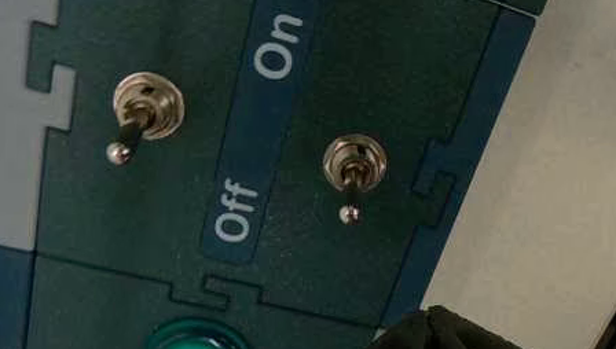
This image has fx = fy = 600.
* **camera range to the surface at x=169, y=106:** 15.8 centimeters
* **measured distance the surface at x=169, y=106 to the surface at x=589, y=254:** 21.2 centimeters
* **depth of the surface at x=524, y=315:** 28.4 centimeters
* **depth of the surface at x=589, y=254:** 27.2 centimeters
